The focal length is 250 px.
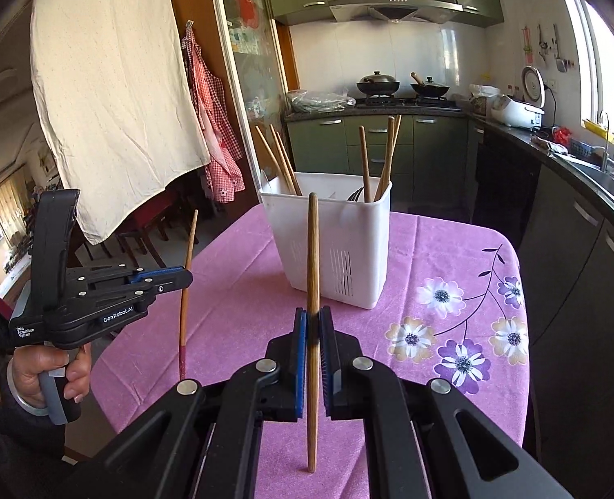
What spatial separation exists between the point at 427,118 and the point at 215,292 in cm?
165.8

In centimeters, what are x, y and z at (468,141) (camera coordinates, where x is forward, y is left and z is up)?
(133.7, -109.4, 74.6)

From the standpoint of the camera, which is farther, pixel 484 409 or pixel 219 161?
pixel 219 161

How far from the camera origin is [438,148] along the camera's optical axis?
147.4 centimetres

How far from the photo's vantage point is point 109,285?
187mm

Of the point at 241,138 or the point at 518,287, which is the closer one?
the point at 518,287

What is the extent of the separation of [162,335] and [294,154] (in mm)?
1671

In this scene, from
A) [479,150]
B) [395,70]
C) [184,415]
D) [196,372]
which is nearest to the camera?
[184,415]

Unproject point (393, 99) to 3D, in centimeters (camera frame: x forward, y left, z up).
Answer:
(157.6, -65.1, 113.8)

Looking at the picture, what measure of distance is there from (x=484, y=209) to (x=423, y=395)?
61.49 inches

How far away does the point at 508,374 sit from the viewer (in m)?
0.191

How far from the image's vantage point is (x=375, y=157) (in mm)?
1643

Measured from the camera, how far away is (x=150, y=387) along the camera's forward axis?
25.6 cm

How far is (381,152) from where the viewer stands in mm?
1607

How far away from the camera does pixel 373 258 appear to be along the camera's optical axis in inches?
10.18

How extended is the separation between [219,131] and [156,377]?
116.7 cm

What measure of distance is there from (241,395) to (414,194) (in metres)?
1.934

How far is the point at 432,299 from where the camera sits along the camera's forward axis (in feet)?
1.008

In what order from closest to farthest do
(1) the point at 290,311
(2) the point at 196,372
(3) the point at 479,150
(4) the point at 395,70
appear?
(2) the point at 196,372, (1) the point at 290,311, (3) the point at 479,150, (4) the point at 395,70

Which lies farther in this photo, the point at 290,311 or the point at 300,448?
the point at 290,311

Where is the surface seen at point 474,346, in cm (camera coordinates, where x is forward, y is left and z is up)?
(23.6, -20.1, -11.4)

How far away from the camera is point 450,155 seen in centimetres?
147.5

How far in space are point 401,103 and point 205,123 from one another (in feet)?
4.285
